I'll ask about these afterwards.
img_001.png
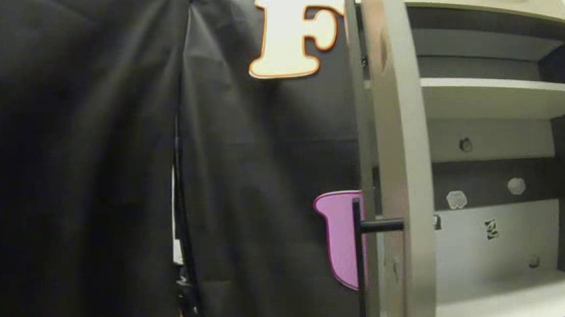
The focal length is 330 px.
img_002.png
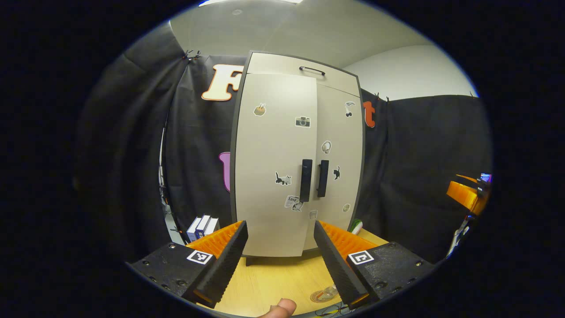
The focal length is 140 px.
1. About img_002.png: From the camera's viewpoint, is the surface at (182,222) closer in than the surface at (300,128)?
nope
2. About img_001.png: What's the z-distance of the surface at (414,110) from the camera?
17.2 centimeters
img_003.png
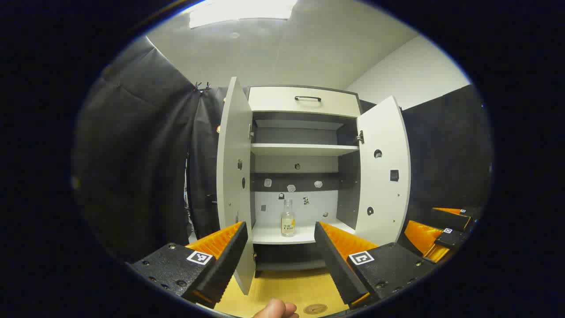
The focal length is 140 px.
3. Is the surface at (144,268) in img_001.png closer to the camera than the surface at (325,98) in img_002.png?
nope
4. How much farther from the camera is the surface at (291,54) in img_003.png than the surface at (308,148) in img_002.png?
107.4 centimeters
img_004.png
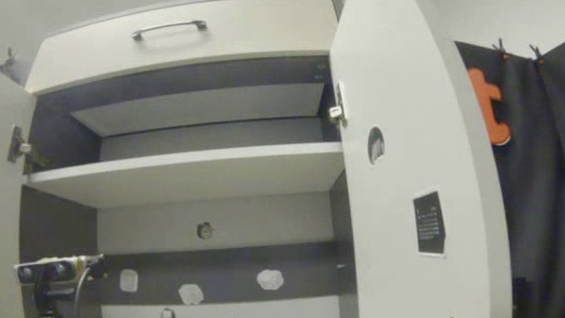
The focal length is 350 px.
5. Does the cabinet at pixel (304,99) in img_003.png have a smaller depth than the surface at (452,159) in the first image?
yep
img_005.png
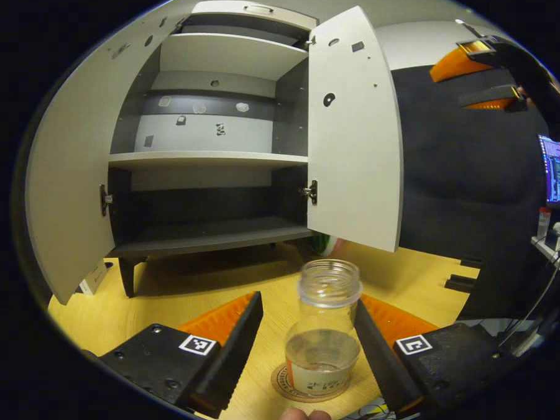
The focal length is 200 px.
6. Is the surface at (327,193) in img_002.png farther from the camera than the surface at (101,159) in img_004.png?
nope
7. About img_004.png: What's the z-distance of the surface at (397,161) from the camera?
25.7 centimeters
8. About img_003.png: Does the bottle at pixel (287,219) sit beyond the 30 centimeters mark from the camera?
yep
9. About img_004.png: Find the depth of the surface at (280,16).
51.1 centimeters
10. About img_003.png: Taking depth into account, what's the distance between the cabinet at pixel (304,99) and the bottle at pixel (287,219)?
57.2 centimeters
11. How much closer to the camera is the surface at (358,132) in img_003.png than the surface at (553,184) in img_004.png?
26.2 centimeters
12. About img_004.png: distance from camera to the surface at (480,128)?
16.0 centimeters
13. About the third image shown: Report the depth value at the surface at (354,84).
209.3 centimeters
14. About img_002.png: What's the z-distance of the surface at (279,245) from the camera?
41.5 centimeters
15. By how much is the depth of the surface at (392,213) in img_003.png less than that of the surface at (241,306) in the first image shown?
42.8 centimeters
